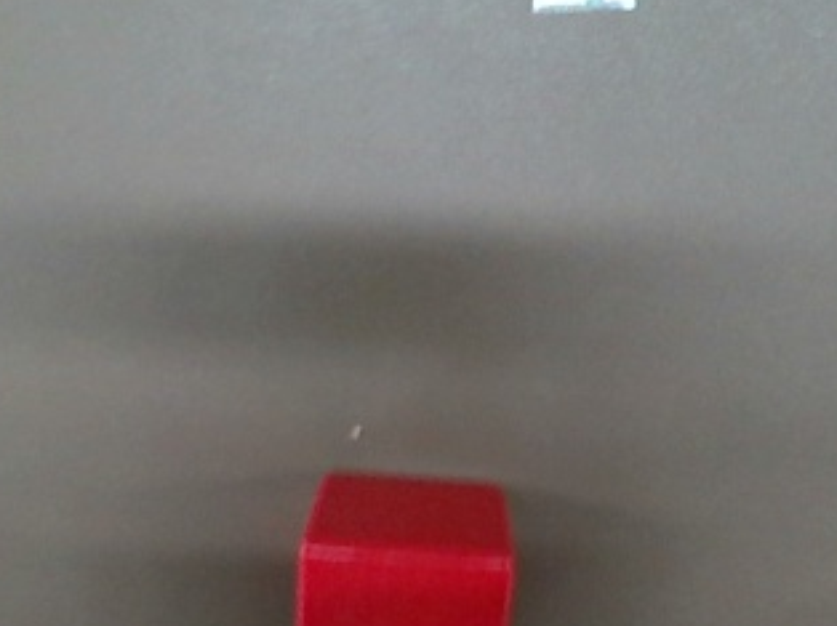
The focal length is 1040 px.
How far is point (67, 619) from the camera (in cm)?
29.3
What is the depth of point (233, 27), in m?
0.243
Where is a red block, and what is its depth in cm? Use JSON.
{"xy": [403, 584], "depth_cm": 23.8}
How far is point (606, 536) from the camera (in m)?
0.277
